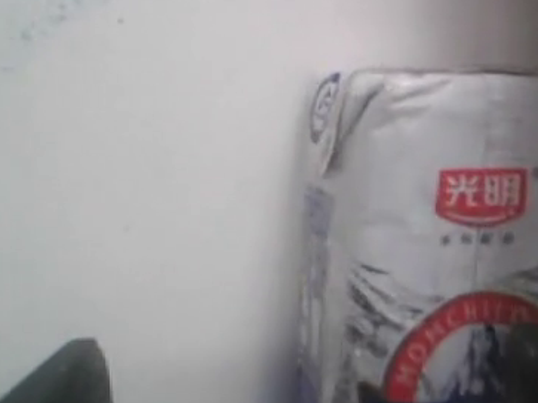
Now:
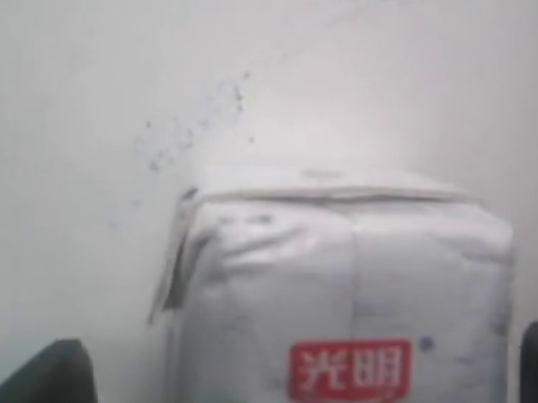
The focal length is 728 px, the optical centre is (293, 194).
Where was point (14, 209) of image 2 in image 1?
out of view
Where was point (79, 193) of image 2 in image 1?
out of view
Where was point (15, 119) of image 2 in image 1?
out of view
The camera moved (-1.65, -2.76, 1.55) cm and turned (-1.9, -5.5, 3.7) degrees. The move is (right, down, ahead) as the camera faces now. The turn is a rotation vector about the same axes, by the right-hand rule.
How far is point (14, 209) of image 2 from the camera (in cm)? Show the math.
Same point in image 1: out of view, so can't triangulate
Depth by eye: about 12.9 cm
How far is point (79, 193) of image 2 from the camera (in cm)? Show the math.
Same point in image 1: out of view, so can't triangulate
Depth by eye: about 13.1 cm
